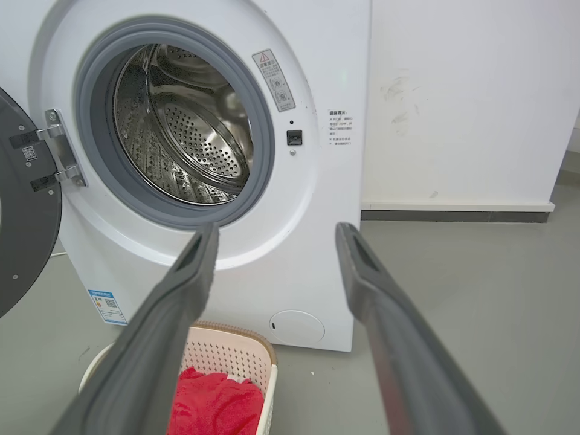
Q1. What's the depth to the white wall at (479, 109), in centimeters? Digits only.
A1. 92.0

Q2. What is the distance between the camera and the door at (7, 180), in centimeters? Digits only.
A2. 42.8

Q3. Say which is nearer to the lens: the surface at (243, 220) or the surface at (553, 289).
A3. surface at (243, 220)

Q4. Determine whether the surface at (267, 25) or the surface at (408, 263) is closer to the camera.
A4. surface at (267, 25)

